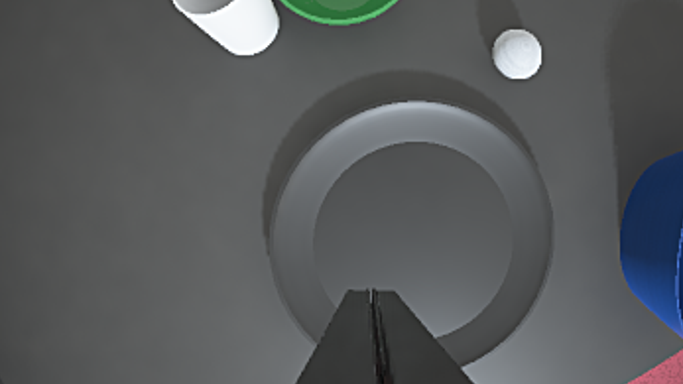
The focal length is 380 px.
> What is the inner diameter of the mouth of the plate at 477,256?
about 8.6 inches
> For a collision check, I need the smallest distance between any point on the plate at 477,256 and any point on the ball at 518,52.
about 1.5 inches
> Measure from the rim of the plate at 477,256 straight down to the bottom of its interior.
about 0.5 inches
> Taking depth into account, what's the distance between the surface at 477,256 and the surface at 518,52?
about 6.3 inches
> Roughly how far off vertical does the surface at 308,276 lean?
about 71 deg
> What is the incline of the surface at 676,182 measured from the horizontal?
about 82 deg
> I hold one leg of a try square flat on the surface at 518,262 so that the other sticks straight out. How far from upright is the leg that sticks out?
about 19 deg
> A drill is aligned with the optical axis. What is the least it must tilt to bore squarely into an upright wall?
about 86 deg
